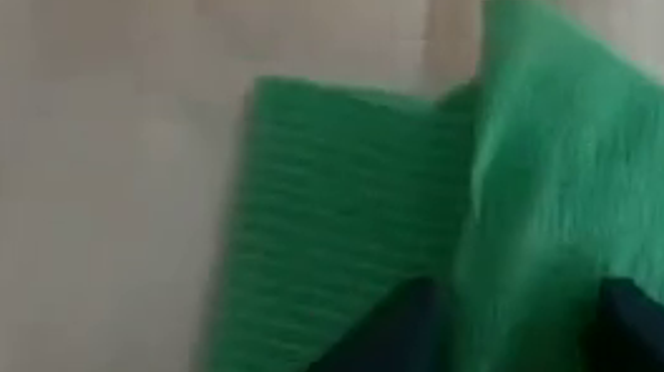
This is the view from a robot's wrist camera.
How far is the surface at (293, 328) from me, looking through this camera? about 0.123 m
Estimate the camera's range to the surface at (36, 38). about 0.128 m
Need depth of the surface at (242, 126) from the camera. about 0.134 m
